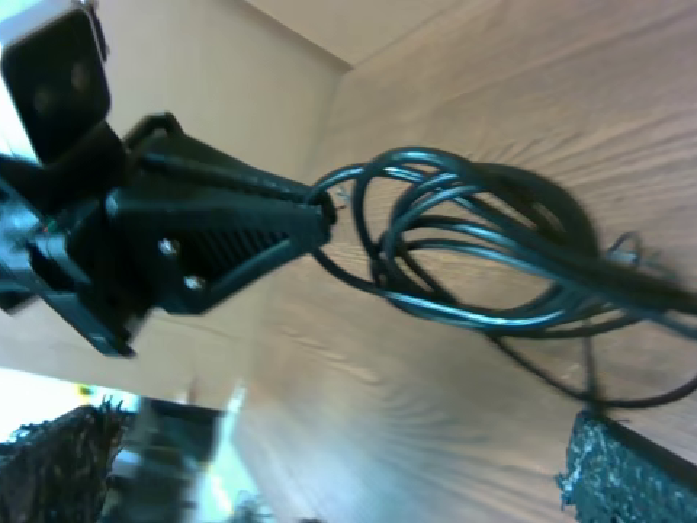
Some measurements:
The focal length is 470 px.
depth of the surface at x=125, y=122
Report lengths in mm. Around 856 millimetres.
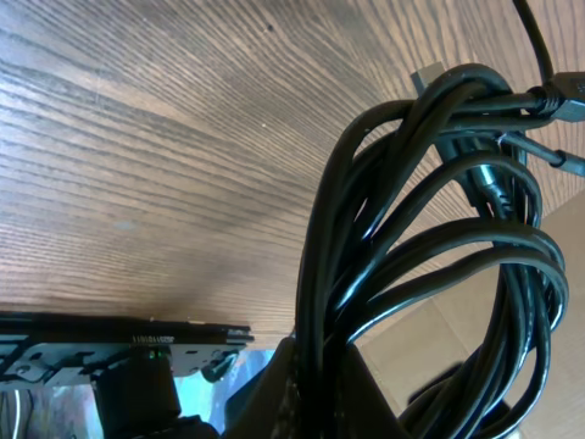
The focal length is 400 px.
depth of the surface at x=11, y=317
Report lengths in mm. Around 305 millimetres.
